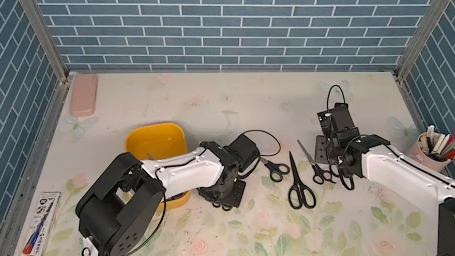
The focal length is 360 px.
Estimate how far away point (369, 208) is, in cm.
93.0
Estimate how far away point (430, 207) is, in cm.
50.9
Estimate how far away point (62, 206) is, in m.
0.923
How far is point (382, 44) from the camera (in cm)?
119.3
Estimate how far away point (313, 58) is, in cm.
123.8
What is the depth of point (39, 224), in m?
0.877
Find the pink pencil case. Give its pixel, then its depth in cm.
(83, 96), 113.6 cm
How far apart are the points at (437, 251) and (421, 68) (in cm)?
82.8
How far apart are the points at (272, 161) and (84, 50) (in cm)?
72.4
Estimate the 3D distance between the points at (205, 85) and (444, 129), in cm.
74.4
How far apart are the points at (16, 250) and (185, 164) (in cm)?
55.7
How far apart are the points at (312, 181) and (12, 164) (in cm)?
82.1
